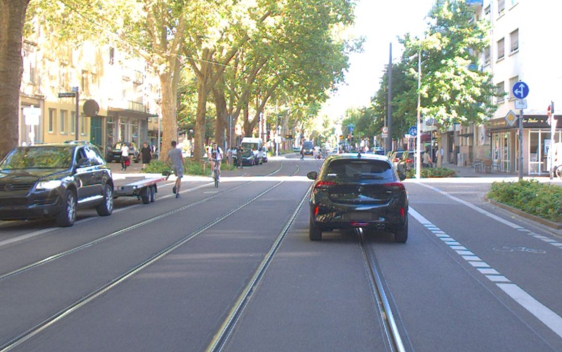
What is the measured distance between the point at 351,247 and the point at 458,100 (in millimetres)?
34636

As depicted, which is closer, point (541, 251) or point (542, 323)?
point (542, 323)

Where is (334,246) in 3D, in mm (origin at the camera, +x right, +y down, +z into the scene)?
(863, 1075, 13397)

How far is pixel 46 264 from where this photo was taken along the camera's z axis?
11.5m

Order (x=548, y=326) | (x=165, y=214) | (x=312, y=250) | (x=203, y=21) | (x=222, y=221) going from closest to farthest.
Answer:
1. (x=548, y=326)
2. (x=312, y=250)
3. (x=222, y=221)
4. (x=165, y=214)
5. (x=203, y=21)

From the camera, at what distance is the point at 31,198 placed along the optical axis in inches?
661

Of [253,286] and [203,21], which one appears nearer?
[253,286]

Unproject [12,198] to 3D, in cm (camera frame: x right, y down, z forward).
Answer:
(-523, 41, 1678)

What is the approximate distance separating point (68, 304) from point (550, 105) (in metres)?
38.5

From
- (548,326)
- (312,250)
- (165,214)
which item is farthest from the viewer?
(165,214)

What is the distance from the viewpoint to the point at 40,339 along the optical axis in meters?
6.94

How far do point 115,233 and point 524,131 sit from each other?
36507mm

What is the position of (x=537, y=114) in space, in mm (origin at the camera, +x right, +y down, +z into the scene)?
(14962, -3413, 47370)

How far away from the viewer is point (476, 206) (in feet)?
79.2

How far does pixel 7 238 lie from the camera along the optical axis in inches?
617

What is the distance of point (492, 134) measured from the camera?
56.7m

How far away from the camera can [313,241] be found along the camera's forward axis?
45.3 feet

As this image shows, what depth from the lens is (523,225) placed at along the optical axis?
18604mm

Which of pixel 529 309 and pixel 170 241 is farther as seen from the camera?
pixel 170 241

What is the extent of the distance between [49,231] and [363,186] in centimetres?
686

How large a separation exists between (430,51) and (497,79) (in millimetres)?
8984

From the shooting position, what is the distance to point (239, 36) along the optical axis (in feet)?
178

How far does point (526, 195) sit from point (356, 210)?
439 inches
